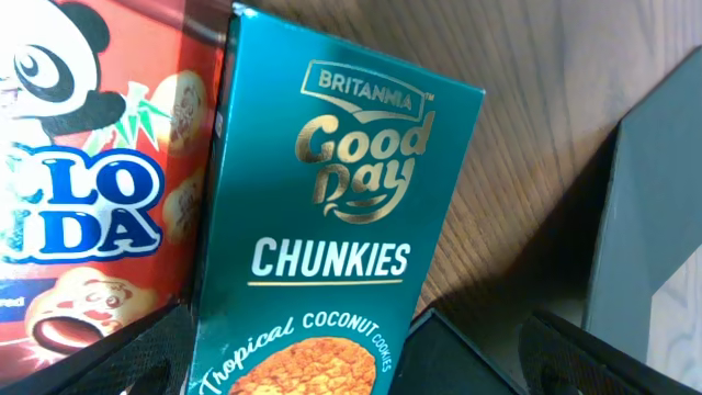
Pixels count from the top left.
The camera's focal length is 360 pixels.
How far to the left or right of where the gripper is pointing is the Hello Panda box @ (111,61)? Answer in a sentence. Relative to the jaws, the side-to-side position of the Hello Panda box @ (111,61) is 50 mm left.
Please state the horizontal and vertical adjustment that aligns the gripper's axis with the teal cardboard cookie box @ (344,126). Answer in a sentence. For the TCP to aim directly at the teal cardboard cookie box @ (344,126), the required in-plane correction is 2 mm left and 46 mm up.
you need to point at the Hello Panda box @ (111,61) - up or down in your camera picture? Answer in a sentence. From the wrist cam's viewpoint, getting the tool on the Hello Panda box @ (111,61) means going up.
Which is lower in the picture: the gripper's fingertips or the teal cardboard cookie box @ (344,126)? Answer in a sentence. The gripper's fingertips are lower in the picture.
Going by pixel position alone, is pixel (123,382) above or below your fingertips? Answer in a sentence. In the picture, pixel (123,382) is below the fingertips.
